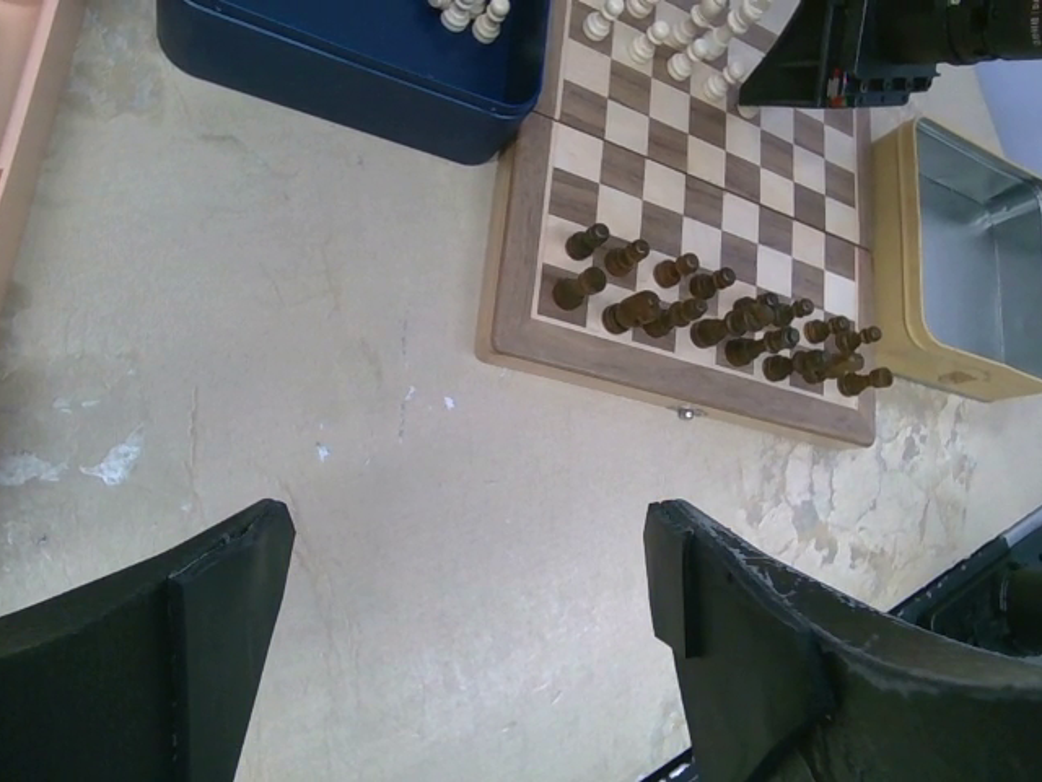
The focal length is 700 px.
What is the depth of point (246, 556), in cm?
11.9
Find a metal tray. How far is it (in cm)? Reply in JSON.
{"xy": [989, 207], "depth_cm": 60.7}
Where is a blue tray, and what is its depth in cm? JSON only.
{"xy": [367, 65], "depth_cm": 32.6}
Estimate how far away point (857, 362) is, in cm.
42.9
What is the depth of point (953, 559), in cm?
53.0
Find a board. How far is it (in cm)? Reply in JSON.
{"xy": [739, 191], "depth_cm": 45.9}
